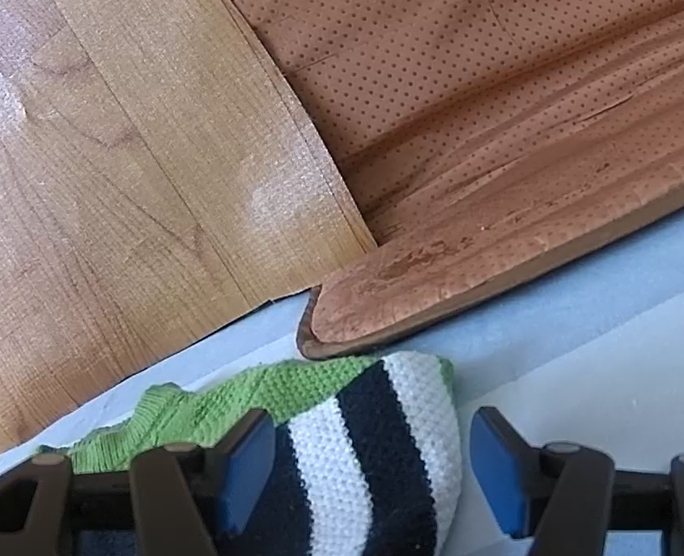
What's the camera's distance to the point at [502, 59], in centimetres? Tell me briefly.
Around 39.3 centimeters.
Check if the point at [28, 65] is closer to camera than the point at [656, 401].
no
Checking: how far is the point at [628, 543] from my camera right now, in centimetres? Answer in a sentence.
I'd estimate 11.6 centimeters.
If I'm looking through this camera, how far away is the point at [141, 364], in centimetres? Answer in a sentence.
That's 45.4 centimeters.
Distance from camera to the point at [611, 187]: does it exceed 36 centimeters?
no
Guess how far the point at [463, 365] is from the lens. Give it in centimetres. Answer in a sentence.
The depth is 23.3 centimeters.
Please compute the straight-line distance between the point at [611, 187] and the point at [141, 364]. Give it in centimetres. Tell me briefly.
~36.5 centimeters
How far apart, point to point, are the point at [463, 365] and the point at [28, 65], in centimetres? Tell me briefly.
approx 36.9 centimeters
